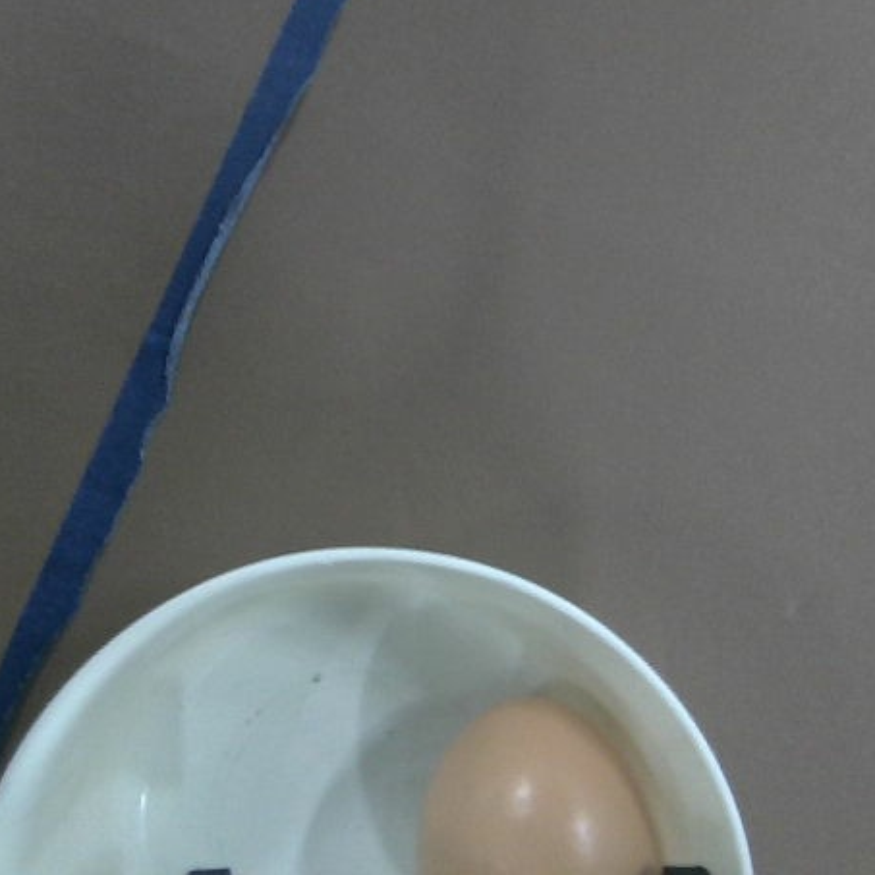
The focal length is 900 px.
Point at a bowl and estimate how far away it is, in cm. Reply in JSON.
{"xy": [259, 729], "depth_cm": 18.2}
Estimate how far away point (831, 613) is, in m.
0.19
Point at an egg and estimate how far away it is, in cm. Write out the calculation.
Position in the image: (530, 796)
Edge pixels: (429, 786), (634, 786)
Apparent size = 634 − 429 = 205 px
True size ≈ 3.9 cm
Distance from the camera = focal length × true size ÷ apparent size = 900 × 3.9 ÷ 205 = 17.1 cm
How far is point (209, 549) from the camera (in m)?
0.18
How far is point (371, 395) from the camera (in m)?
0.19
